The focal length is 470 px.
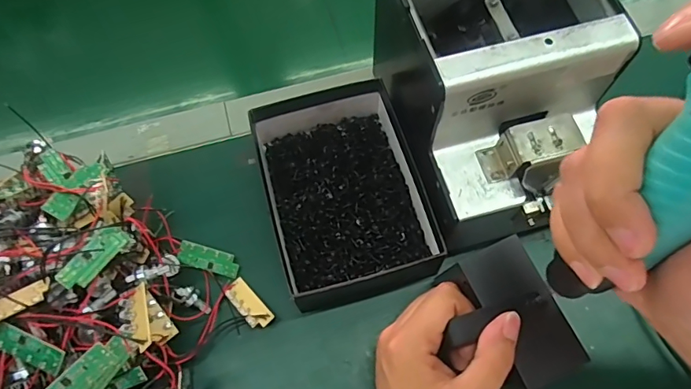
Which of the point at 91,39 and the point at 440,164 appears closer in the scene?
the point at 440,164

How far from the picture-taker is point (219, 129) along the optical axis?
0.43 metres

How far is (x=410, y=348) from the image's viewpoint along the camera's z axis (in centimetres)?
26.3

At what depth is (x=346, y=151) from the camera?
0.40m

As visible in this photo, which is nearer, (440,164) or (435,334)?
(435,334)

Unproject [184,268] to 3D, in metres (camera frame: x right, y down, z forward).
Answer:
(-0.123, 0.057, 0.363)

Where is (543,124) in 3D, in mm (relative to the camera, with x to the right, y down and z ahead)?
(125, -44, 300)

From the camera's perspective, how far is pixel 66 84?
803 millimetres

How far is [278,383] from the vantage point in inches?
13.44

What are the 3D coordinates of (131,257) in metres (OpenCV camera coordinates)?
(-0.156, 0.046, 0.346)

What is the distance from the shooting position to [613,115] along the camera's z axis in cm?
16.4

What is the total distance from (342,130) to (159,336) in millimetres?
218

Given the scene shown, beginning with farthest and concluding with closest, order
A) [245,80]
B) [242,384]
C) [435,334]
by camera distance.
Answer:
[245,80]
[242,384]
[435,334]

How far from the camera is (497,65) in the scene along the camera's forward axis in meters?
0.27

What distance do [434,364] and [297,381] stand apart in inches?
4.76

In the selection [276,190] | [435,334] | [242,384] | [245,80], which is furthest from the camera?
[245,80]

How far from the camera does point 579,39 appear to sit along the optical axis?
0.28 metres

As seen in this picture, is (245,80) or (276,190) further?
(245,80)

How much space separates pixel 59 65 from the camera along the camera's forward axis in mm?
773

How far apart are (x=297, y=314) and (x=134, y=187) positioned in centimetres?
18.2

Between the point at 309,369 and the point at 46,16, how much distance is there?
669 millimetres

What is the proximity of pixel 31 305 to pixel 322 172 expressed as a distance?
0.729ft

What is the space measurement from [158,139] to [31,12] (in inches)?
16.63
